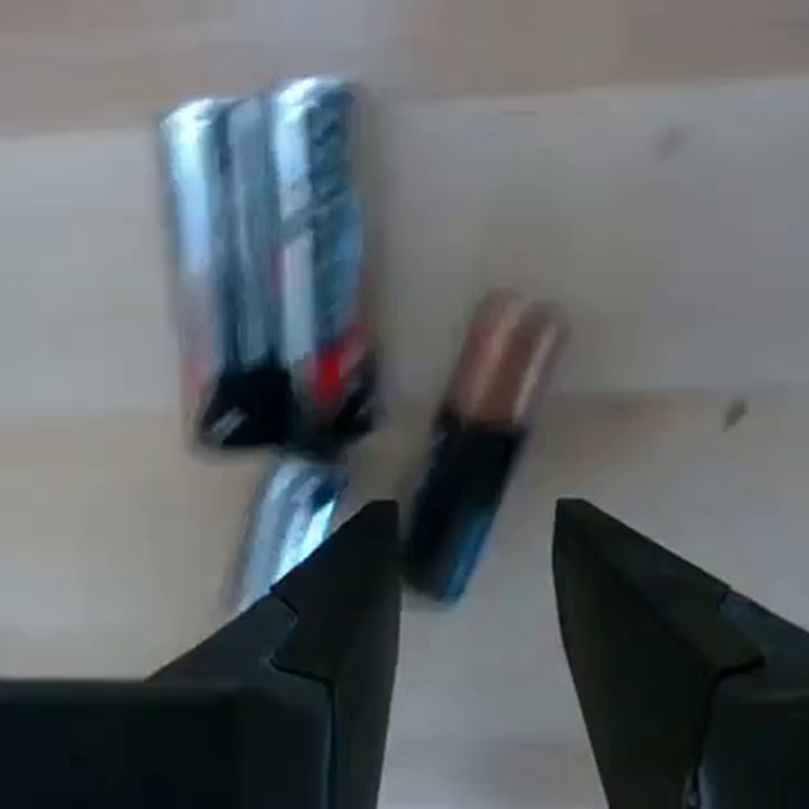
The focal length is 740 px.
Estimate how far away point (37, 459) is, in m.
0.127
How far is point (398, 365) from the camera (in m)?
0.115
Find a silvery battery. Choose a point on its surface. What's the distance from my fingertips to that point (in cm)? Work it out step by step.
Where the fingertips would meet: pixel (473, 538), depth ≈ 10.9 cm
Silvery battery: pixel (326, 351), depth ≈ 10.9 cm
Forward = object depth - fingertip depth = 10.9 - 10.9 = 0.0 cm
Right of the fingertips ≈ -2.2 cm
Down from the fingertips ≈ -2.8 cm
Total distance = √(forward² + right² + down²) = √(0.0² + (-2.2)² + (-2.8)²) = 3.6 cm
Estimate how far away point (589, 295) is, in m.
0.109
